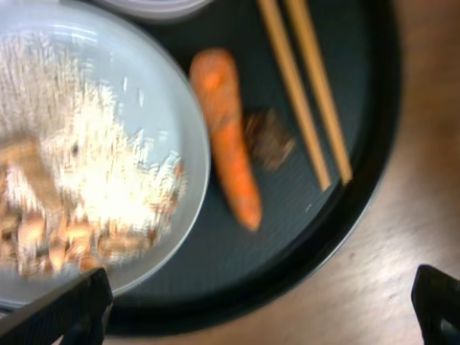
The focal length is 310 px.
Direction check: does moving the round black tray near (232, 268) to the plate near (127, 57) mean going left or right in the image?
Answer:
Left.
Relative to the photo, should the plate near (127, 57) be pushed down or up so it arrives at the round black tray near (232, 268)?
Answer:
Down.
Would a 5 centimeters forward shift leave the gripper's fingertips short of the round black tray near (232, 268)? Write 1 for yes and 0 for no.
Answer:
1
